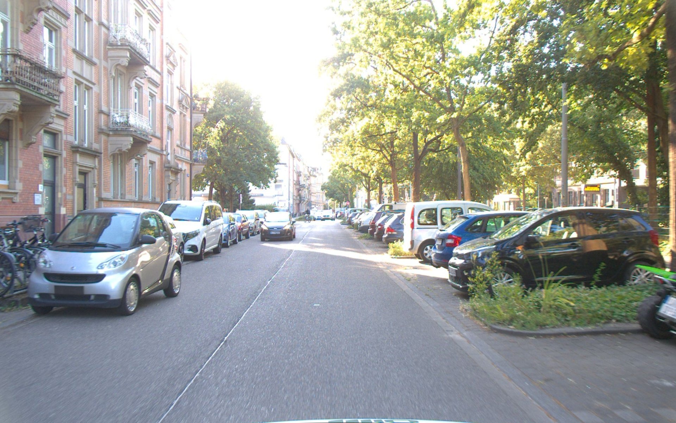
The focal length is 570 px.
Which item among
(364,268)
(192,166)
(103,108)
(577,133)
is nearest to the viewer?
(364,268)

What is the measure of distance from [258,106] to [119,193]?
2730cm

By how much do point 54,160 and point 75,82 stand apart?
10.9 ft

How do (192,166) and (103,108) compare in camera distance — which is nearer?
(103,108)

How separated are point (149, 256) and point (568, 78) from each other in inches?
578

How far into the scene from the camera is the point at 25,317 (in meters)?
8.35

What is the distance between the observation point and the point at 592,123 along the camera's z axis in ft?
79.9

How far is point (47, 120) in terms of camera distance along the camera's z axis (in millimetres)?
18228

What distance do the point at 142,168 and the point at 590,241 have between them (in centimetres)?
2583

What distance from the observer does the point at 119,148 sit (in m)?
25.4

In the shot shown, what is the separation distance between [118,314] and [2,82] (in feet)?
38.1

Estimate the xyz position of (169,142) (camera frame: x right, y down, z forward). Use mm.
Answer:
(-10953, -3904, 35758)

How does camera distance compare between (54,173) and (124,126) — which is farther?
(124,126)

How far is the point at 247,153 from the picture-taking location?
55.4m

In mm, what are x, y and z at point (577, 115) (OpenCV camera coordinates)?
(9372, -3520, 22725)

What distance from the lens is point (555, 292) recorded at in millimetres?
7871

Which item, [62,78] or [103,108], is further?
[103,108]

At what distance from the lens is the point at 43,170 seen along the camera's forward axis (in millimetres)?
19743

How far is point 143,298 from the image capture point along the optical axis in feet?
29.7

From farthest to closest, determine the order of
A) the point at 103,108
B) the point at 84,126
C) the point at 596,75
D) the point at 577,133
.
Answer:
the point at 577,133 → the point at 103,108 → the point at 84,126 → the point at 596,75

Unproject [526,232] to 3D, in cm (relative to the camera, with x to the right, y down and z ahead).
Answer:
(311, 40, 964)

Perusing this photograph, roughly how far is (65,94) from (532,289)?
1927cm

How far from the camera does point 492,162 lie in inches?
1931
